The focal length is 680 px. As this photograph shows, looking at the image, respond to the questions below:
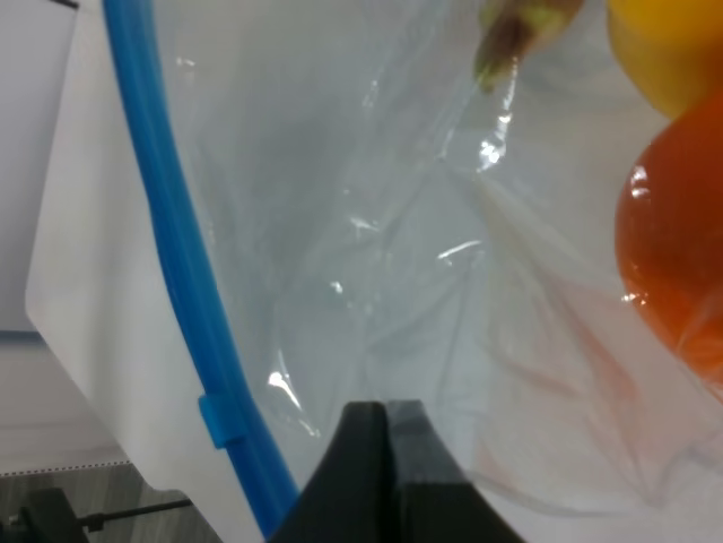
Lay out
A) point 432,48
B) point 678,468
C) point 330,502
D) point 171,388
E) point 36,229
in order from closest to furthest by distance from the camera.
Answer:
point 330,502, point 678,468, point 432,48, point 171,388, point 36,229

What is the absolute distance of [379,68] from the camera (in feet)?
1.113

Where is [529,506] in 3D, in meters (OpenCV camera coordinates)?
(0.062, 0.085, 0.251)

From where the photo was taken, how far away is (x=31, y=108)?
623 mm

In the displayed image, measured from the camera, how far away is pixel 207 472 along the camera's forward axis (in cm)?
41.5

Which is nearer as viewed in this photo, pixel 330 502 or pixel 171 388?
pixel 330 502

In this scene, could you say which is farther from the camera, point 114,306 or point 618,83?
point 114,306

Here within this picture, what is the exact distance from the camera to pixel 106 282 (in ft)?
1.773

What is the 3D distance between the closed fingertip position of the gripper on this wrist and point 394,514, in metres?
0.022

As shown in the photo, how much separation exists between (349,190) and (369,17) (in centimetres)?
8.7

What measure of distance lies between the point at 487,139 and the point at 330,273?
0.385ft

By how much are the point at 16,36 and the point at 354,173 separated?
418mm

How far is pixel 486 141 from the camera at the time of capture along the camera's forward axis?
284mm

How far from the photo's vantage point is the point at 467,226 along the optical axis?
0.944 feet

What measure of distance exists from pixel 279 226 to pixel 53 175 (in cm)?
35.2

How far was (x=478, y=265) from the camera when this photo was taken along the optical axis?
0.281 m

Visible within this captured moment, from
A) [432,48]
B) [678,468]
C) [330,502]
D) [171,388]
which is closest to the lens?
[330,502]

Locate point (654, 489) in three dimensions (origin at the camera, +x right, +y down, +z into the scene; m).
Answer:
(0.093, 0.068, 0.217)

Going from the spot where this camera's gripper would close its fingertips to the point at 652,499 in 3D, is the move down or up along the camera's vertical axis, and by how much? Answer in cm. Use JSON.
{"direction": "down", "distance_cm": 4.0}

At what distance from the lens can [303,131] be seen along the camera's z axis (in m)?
0.383

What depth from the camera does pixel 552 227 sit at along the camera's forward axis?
0.258m

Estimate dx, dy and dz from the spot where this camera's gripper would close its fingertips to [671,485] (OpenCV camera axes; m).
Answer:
(0.092, 0.035, 0.094)

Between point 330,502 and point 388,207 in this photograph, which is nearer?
point 330,502

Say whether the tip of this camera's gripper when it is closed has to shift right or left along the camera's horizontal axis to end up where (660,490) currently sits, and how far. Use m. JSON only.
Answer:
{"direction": "right", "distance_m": 0.090}

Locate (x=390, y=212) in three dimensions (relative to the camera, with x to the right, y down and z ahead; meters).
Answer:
(0.015, -0.030, 0.325)

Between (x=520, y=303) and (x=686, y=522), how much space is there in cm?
9.2

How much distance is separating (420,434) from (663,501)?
15.0 centimetres
